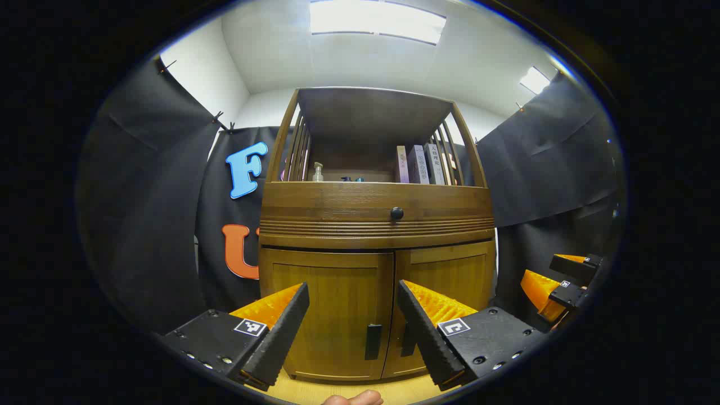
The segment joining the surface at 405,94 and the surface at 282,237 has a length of 56.1 centimeters.
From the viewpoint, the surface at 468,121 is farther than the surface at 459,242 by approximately 122.8 centimeters.
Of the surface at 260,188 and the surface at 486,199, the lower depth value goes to the surface at 486,199.
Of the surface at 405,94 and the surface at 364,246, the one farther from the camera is the surface at 405,94.
